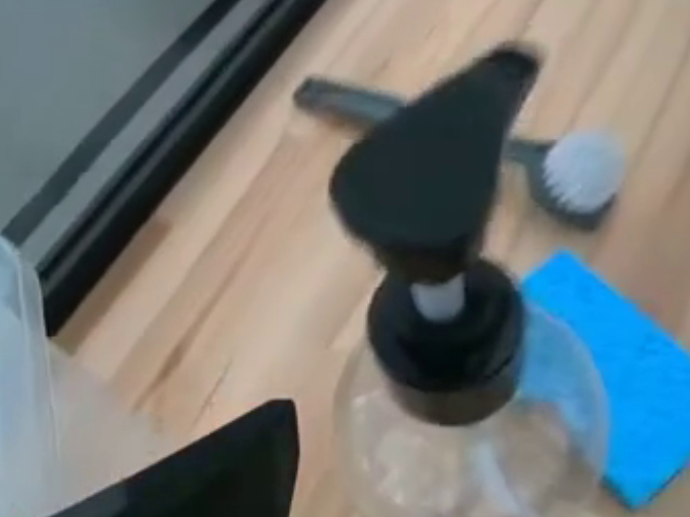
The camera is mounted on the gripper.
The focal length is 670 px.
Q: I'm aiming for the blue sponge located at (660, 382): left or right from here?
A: right
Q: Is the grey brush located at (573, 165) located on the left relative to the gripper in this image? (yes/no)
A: no
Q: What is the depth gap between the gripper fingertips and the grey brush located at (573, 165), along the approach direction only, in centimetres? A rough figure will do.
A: 22 centimetres
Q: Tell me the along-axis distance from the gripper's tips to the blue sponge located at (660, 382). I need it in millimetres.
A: 151 millimetres
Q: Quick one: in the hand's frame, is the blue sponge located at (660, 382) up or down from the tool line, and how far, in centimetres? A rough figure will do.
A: 6 centimetres down
